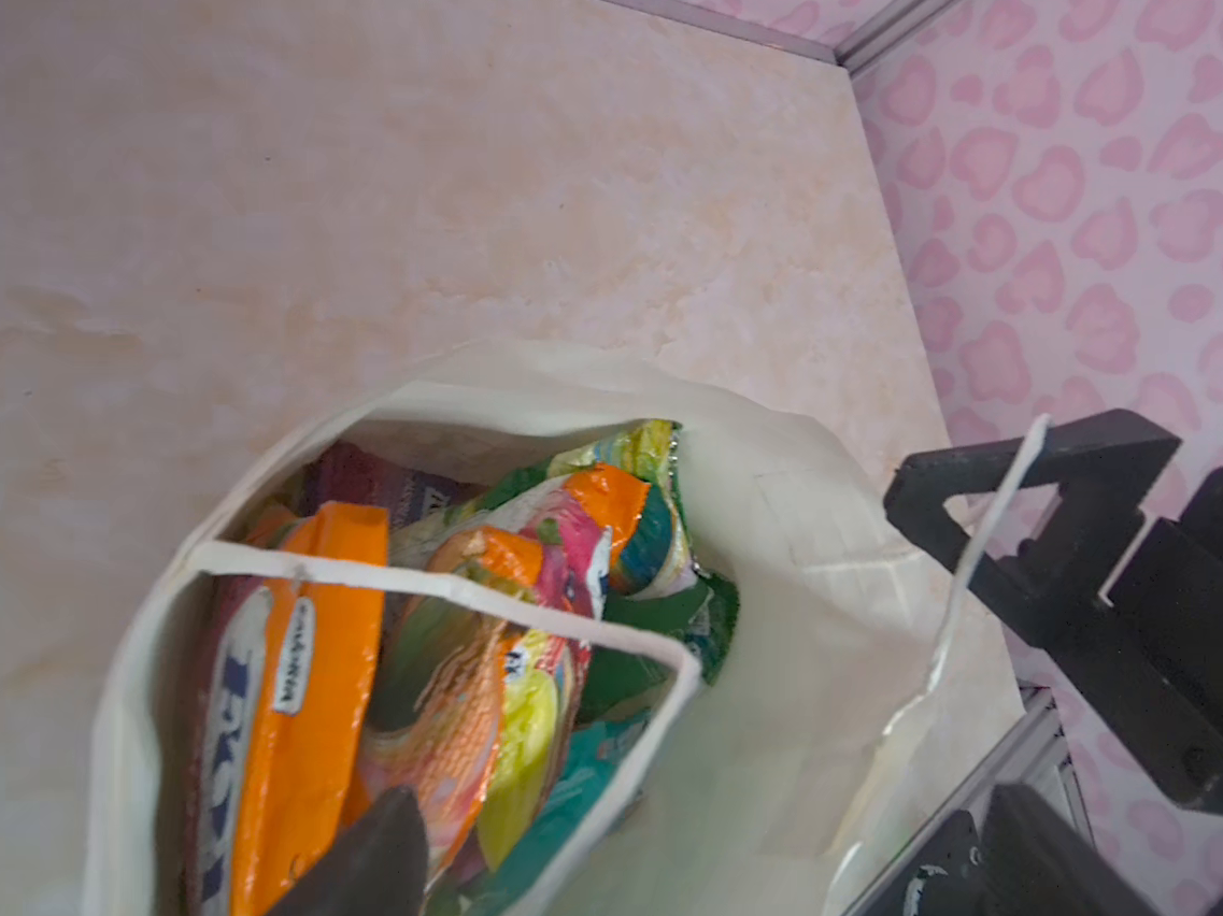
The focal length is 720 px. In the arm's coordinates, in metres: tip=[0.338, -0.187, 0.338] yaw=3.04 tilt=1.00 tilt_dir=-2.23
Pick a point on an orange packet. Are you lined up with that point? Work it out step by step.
Orange packet: at (287, 671)
Spot straight below the gripper: (234, 725)
Offset right in the picture ≈ -0.027 m, after correcting for the viewing angle (in raw pixels, the point is right of the landing spot)
Offset up in the picture ≈ 0.019 m
Picture right, in the arm's axes = (cos(yaw), sin(yaw)) = (cos(3.04), sin(3.04)) = (-0.995, 0.101)
Picture up, in the arm's axes = (-sin(yaw), cos(yaw)) = (-0.101, -0.995)
Move = offset right × picture right + offset up × picture up = -0.027 × (-0.995, 0.101) + 0.019 × (-0.101, -0.995) = (0.025, -0.022) m
Goal = tip + move = (0.338, -0.187) + (0.025, -0.022) = (0.363, -0.209) m
Length of the move = √(0.025² + (-0.022)²) = 0.033 m
Lined up (within 0.02 m)? 0.033 ≥ 0.02, so no
